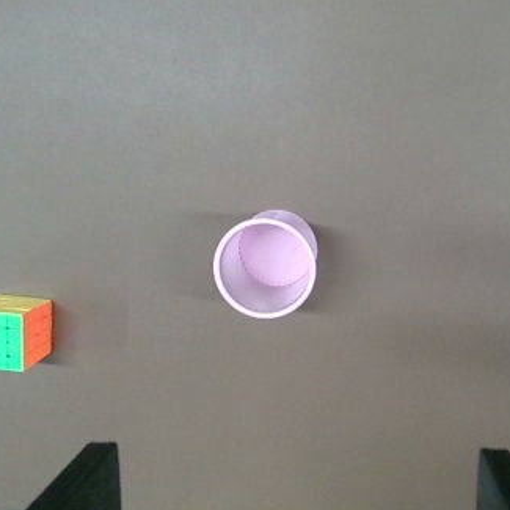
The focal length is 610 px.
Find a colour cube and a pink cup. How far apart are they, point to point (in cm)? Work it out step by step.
Colour cube: pixel (7, 328), depth ≈ 58.7 cm
Pink cup: pixel (264, 258), depth ≈ 61.9 cm
Gap in the image plane ≈ 25.6 cm
Depth gap = 61.9 - 58.7 = 3.2 cm
Straight-line distance = sqrt(gap in the image plane^2 + depth gap^2) = sqrt(25.6^2 + 3.2^2) = 25.8 cm
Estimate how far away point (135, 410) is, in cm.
66.2
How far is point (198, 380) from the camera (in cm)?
65.4
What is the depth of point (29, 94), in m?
0.60
